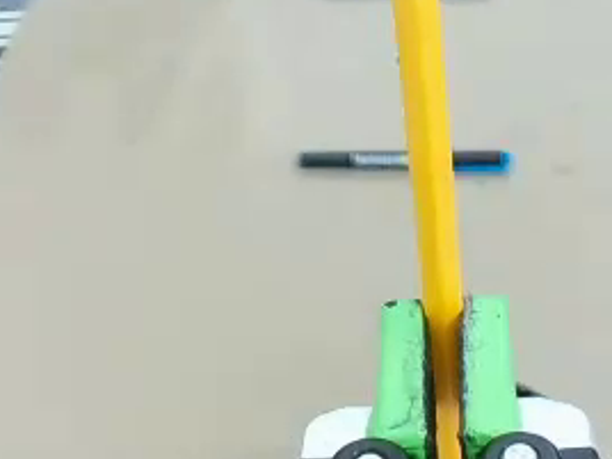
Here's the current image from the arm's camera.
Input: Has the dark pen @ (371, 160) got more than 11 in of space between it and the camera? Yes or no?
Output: yes
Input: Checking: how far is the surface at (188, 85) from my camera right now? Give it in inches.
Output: I'd say 22.2 in.
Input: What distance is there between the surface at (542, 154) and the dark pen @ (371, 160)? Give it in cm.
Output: That's roughly 10.9 cm.
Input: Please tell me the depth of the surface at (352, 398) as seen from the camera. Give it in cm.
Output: Estimated at 41.5 cm.
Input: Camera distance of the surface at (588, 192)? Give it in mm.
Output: That's 485 mm.
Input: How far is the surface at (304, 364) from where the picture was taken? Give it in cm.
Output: Its depth is about 42.9 cm.
